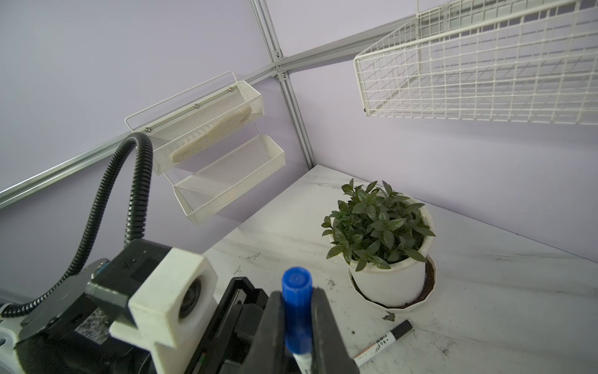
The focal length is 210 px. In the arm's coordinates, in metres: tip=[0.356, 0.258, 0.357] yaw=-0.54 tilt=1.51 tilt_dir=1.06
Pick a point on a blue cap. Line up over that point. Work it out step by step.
Blue cap: at (297, 277)
Where the gripper would land: (293, 300)
Gap right in the image: about 0.007 m
Gap up in the image: about 0.001 m
Image right, in the arm's axes = (cos(yaw), sin(yaw)) = (cos(-0.54), sin(-0.54)) = (0.858, -0.514)
Image up, in the arm's axes = (-sin(yaw), cos(yaw)) = (0.514, 0.858)
Move = gap right * image right + gap up * image up = 0.007 * (0.858, -0.514) + 0.001 * (0.514, 0.858) = (0.007, -0.003) m
New position = tip + move = (0.356, 0.258) + (0.007, -0.003) = (0.363, 0.255) m
Length of the move = sqrt(0.007^2 + (-0.003)^2) = 0.008 m
Lined up to begin with (within 0.02 m)? 0.008 < 0.02, so yes
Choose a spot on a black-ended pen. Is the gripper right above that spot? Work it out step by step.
Black-ended pen: at (391, 337)
Where the gripper would land: (293, 300)
Gap right in the image: about 0.053 m
Gap up in the image: about 0.117 m (as if seen from straight overhead; perspective puts the point's pixel below the landing spot)
Image right, in the arm's axes = (cos(yaw), sin(yaw)) = (cos(-0.54), sin(-0.54)) = (0.858, -0.514)
Image up, in the arm's axes = (-sin(yaw), cos(yaw)) = (0.514, 0.858)
Move = gap right * image right + gap up * image up = 0.053 * (0.858, -0.514) + 0.117 * (0.514, 0.858) = (0.106, 0.073) m
New position = tip + move = (0.356, 0.258) + (0.106, 0.073) = (0.462, 0.331) m
Length of the move = sqrt(0.106^2 + 0.073^2) = 0.129 m
Lined up (within 0.02 m)? 0.129 >= 0.02, so no
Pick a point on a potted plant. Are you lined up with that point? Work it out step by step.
Potted plant: at (381, 227)
Where the gripper would land: (293, 300)
Gap right in the image: about 0.077 m
Gap up in the image: about 0.160 m
Image right, in the arm's axes = (cos(yaw), sin(yaw)) = (cos(-0.54), sin(-0.54)) = (0.858, -0.514)
Image up, in the arm's axes = (-sin(yaw), cos(yaw)) = (0.514, 0.858)
Move = gap right * image right + gap up * image up = 0.077 * (0.858, -0.514) + 0.160 * (0.514, 0.858) = (0.148, 0.098) m
New position = tip + move = (0.356, 0.258) + (0.148, 0.098) = (0.504, 0.356) m
Length of the move = sqrt(0.148^2 + 0.098^2) = 0.178 m
Lined up (within 0.02 m)? 0.178 >= 0.02, so no
